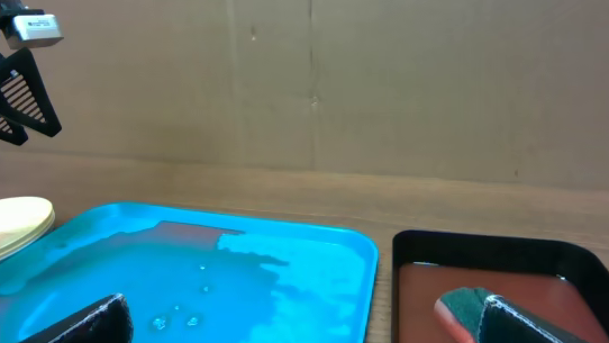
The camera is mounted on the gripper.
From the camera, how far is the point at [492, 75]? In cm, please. 53.6 cm
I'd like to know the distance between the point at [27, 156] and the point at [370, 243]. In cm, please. 80.2 cm
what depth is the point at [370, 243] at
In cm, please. 41.9 cm
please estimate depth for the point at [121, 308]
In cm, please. 9.0 cm
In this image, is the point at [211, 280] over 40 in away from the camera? No
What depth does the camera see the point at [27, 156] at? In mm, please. 805 mm
